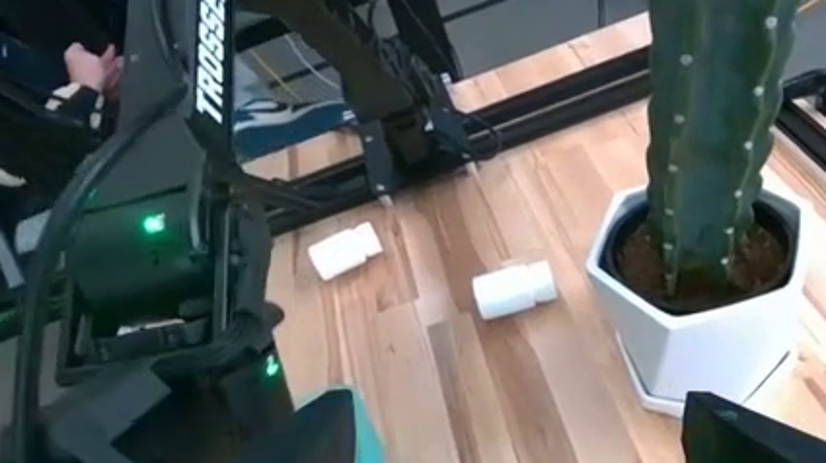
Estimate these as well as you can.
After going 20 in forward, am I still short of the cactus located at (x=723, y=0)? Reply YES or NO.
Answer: NO
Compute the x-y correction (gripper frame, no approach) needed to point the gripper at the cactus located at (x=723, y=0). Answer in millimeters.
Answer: 98 to the right / 84 up
